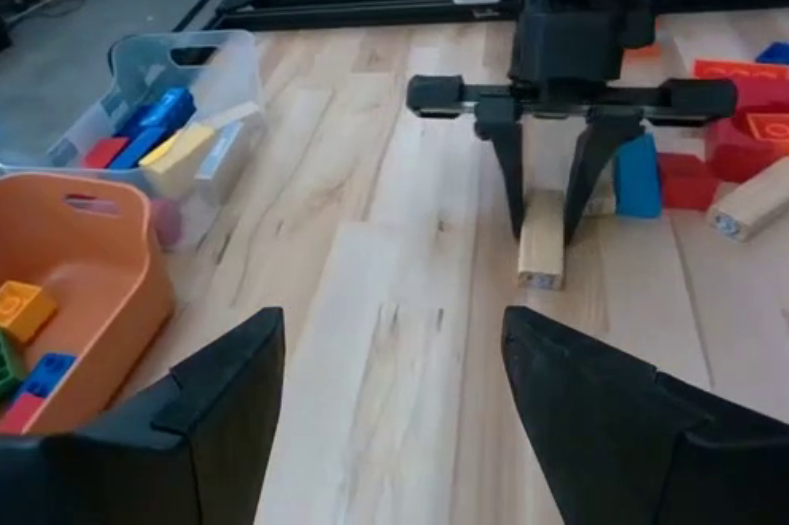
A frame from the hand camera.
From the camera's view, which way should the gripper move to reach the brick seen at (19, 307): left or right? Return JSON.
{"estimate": "left"}
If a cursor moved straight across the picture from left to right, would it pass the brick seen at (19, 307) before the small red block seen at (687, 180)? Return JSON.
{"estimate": "yes"}
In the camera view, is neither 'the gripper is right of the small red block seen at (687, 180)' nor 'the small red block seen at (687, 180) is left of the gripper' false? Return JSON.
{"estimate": "no"}
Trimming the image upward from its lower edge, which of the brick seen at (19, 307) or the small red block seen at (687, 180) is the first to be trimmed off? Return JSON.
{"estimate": "the brick"}
